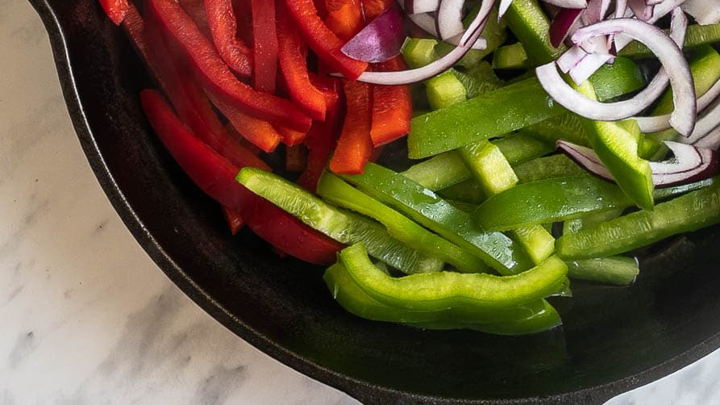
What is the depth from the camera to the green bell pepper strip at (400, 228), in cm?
68.1
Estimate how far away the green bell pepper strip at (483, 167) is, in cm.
68.0
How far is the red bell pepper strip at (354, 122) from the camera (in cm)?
67.6
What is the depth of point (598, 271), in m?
0.697
